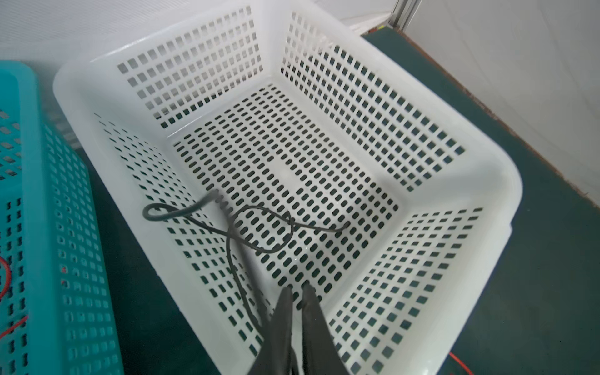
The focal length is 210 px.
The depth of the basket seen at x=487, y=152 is 18.9 centimetres.
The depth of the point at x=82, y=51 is 21.5 centimetres.
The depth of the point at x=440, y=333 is 12.8 centimetres.
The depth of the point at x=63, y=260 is 13.9 centimetres.
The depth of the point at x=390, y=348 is 13.7 centimetres.
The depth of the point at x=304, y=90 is 30.7 centimetres.
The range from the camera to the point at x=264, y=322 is 15.7 centimetres.
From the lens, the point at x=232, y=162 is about 27.0 centimetres away.
